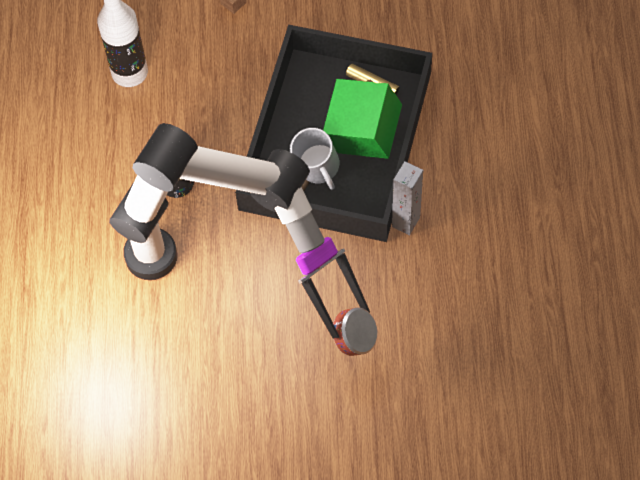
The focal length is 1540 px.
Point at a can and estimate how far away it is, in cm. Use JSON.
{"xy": [355, 331], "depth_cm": 276.2}
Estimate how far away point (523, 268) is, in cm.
295.9
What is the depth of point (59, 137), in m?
3.118
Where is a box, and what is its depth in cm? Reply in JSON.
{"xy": [363, 118], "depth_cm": 295.2}
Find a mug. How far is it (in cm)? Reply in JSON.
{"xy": [316, 155], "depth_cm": 303.3}
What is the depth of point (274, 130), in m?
3.108
